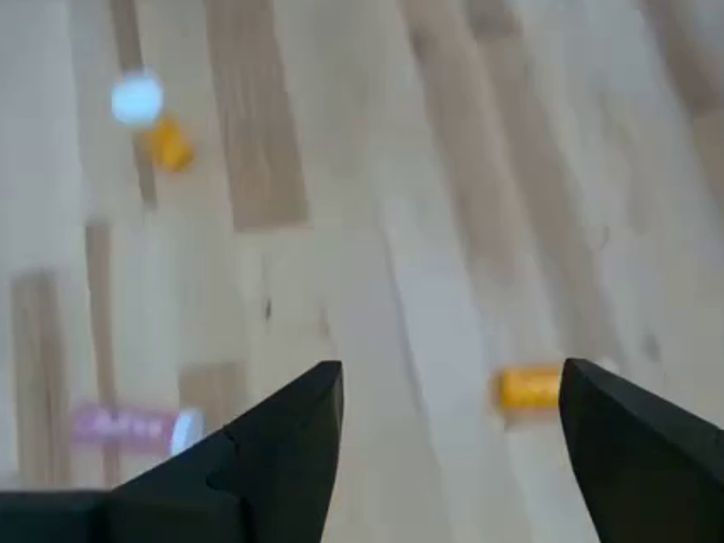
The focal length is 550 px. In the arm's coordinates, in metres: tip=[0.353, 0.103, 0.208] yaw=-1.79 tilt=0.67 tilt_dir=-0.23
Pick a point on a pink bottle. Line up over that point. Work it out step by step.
Pink bottle: pixel (134, 427)
Where the gripper would land: (418, 436)
Offset right in the picture: about -0.159 m
Offset up in the picture: about 0.004 m
Picture right, in the arm's axes = (cos(yaw), sin(yaw)) = (cos(-1.79), sin(-1.79)) = (-0.217, -0.976)
Picture up, in the arm's axes = (-sin(yaw), cos(yaw)) = (0.976, -0.217)
Move = offset right * picture right + offset up * picture up = -0.159 * (-0.217, -0.976) + 0.004 * (0.976, -0.217) = (0.038, 0.154) m
New position = tip + move = (0.353, 0.103) + (0.038, 0.154) = (0.391, 0.257) m
Length of the move = sqrt(0.038^2 + 0.154^2) = 0.159 m
Already lined up (within 0.02 m)? 0.159 >= 0.02, so no
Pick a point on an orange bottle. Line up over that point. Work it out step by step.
Orange bottle: pixel (530, 386)
Where the gripper would land: (418, 436)
Offset right in the picture: about 0.062 m
Offset up in the picture: about 0.027 m
Picture right, in the arm's axes = (cos(yaw), sin(yaw)) = (cos(-1.79), sin(-1.79)) = (-0.217, -0.976)
Picture up, in the arm's axes = (-sin(yaw), cos(yaw)) = (0.976, -0.217)
Move = offset right * picture right + offset up * picture up = 0.062 * (-0.217, -0.976) + 0.027 * (0.976, -0.217) = (0.013, -0.066) m
New position = tip + move = (0.353, 0.103) + (0.013, -0.066) = (0.366, 0.037) m
Length of the move = sqrt(0.013^2 + (-0.066)^2) = 0.067 m
Already lined up (within 0.02 m)? 0.067 >= 0.02, so no
